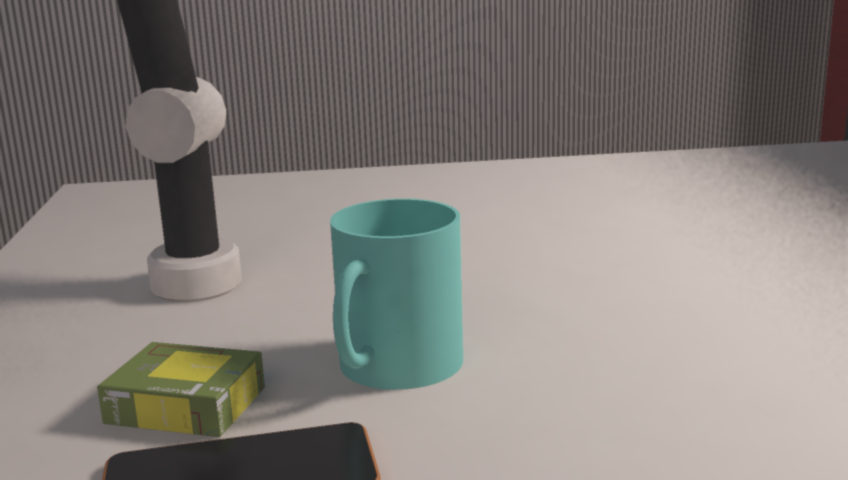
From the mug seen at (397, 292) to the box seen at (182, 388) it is 5.9 in.
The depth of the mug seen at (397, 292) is 25.5 in.
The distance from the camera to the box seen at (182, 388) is 24.4 in.
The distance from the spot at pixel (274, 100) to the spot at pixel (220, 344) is 80.7 in.
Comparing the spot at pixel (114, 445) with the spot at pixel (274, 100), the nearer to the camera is the spot at pixel (114, 445).
